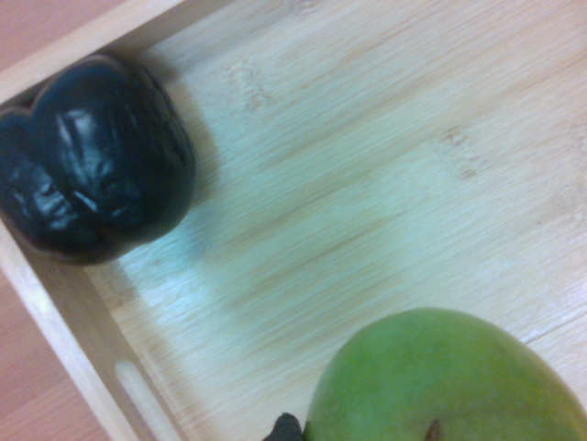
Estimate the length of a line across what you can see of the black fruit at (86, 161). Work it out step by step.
True span ≈ 5.3 cm
Edge pixels: (45, 85), (134, 247)
Span in the image = √((134 − 45)² + (247 − 85)²) = 185 px
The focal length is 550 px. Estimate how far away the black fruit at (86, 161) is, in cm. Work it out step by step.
Depth = focal length × true span / span in the image = 550 × 5.3 / 185 = 15.8 cm
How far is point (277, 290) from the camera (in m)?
0.212
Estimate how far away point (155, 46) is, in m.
0.196
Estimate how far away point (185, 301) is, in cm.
21.0
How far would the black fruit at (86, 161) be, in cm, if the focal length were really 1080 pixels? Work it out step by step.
Depth = focal length × true span / span in the image = 1080 × 5.3 / 185 = 30.9 cm
